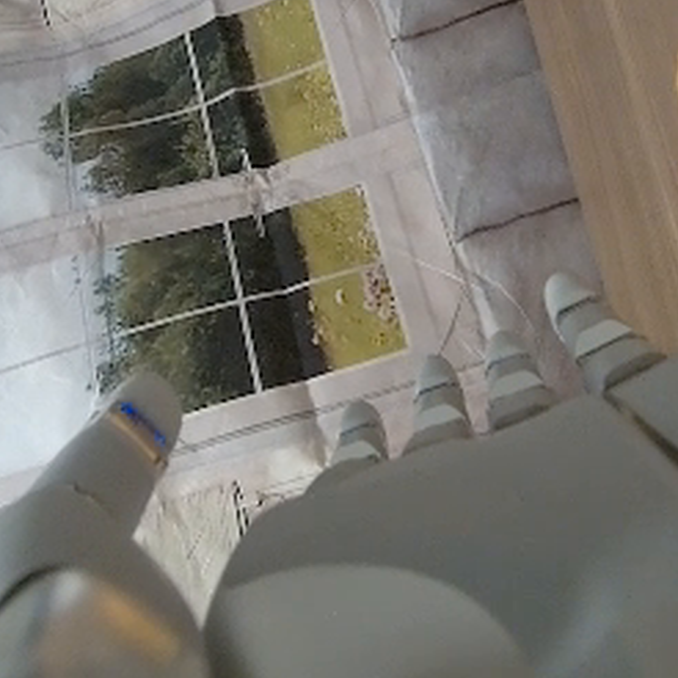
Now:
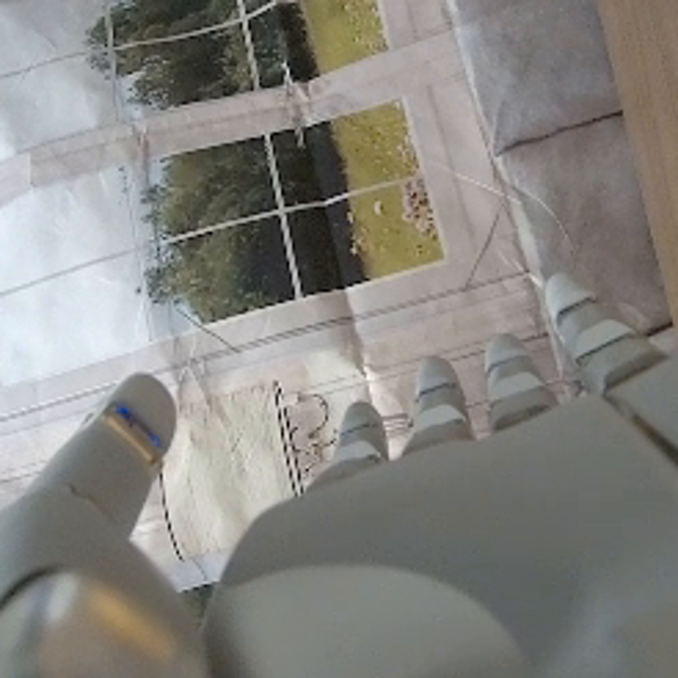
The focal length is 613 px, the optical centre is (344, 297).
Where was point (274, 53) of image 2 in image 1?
[233, 140]
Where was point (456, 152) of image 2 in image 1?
[416, 239]
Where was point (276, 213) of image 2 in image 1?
[235, 303]
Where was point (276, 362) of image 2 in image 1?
[235, 460]
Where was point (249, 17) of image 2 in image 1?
[208, 104]
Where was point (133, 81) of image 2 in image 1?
[88, 169]
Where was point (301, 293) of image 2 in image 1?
[261, 387]
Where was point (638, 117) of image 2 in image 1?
[594, 208]
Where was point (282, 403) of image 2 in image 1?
[241, 505]
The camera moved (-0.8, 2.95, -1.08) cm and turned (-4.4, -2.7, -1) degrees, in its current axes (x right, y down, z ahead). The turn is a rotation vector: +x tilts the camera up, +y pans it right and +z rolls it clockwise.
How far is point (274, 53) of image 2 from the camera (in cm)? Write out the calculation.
Same point in image 1: (233, 140)
Lens distortion: small, but non-square pixels can throw off triangulation
Depth by eye ~ 56.7 cm
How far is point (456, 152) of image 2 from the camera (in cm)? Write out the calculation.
Same point in image 1: (416, 239)
Lens distortion: small, but non-square pixels can throw off triangulation
Depth by eye ~ 52.4 cm
